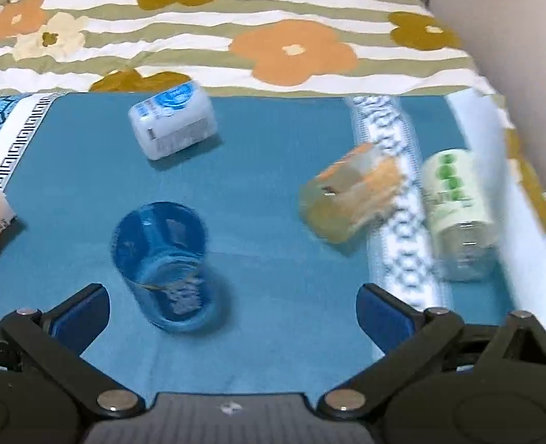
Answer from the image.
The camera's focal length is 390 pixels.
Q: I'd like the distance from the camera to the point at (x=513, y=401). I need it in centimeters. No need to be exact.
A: about 5 cm
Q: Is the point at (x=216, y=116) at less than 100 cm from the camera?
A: yes
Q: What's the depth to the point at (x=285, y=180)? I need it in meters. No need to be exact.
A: about 0.37 m
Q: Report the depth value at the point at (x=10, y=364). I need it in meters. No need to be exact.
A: about 0.07 m
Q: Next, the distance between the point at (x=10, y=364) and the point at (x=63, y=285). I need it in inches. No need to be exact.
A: about 10 in
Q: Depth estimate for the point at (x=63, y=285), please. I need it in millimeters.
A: about 291 mm
